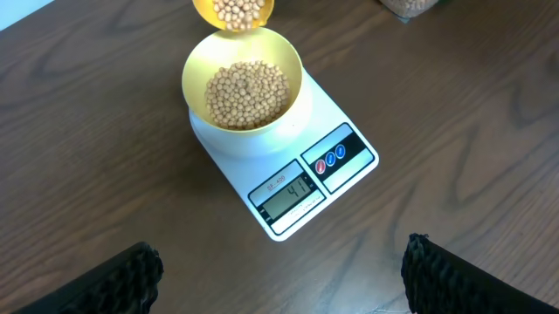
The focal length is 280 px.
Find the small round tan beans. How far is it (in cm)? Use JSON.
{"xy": [248, 92], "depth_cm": 30.8}
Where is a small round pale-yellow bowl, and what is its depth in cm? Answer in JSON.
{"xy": [196, 70], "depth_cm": 29.3}
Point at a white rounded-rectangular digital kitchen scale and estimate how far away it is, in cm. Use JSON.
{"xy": [336, 109], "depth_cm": 33.3}
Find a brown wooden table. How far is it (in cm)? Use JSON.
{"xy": [454, 131], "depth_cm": 34.6}
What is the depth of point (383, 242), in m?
0.31
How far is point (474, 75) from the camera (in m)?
0.37
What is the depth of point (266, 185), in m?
0.31
